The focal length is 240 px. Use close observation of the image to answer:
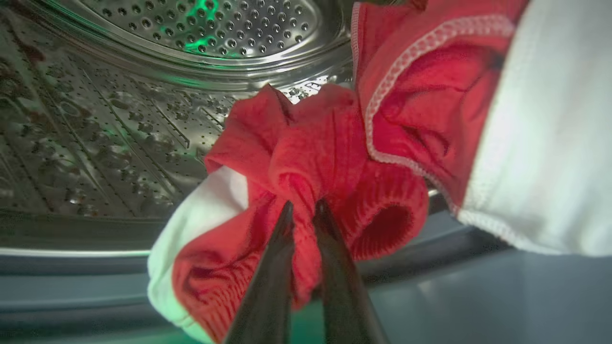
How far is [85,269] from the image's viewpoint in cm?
10.2

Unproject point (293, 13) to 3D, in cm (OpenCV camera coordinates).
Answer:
(-1.5, -18.7, 28.1)

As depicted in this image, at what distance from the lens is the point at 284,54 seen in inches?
12.40

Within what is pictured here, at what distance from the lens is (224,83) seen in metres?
0.318

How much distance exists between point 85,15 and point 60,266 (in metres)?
0.273

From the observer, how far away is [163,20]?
26.0 cm

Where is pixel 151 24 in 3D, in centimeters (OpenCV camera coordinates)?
(-17.7, -16.4, 25.8)

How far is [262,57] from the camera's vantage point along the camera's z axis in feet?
1.029

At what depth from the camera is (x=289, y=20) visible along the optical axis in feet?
0.939

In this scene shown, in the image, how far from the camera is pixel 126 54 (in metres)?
0.264

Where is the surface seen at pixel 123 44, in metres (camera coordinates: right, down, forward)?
(-0.211, -0.142, 0.259)

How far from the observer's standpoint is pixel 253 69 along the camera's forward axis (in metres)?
0.319

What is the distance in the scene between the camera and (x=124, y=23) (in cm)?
24.8
